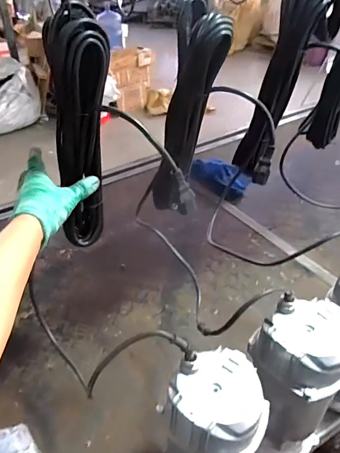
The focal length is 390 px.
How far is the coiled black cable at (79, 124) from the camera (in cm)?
56.1
